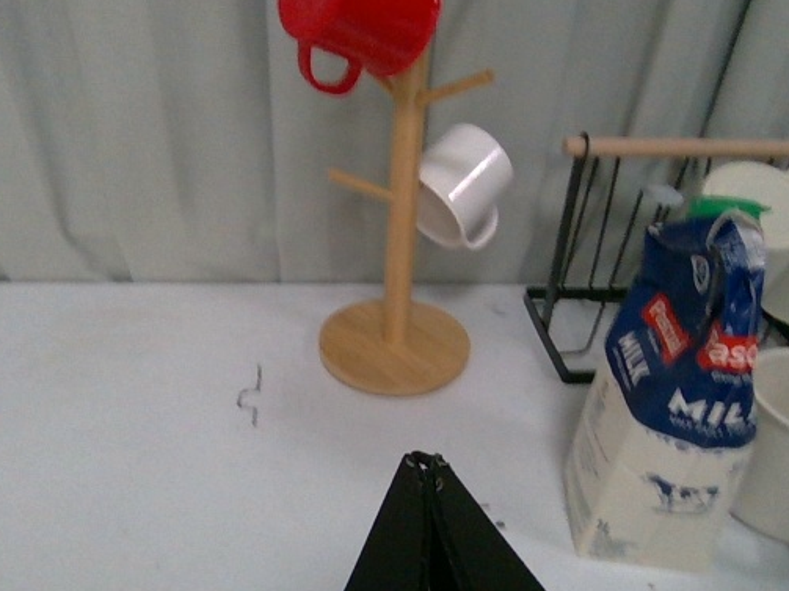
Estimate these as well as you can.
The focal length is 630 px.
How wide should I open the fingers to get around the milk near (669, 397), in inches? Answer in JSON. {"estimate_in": 3.4}
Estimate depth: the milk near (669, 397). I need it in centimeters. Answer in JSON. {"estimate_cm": 28.2}
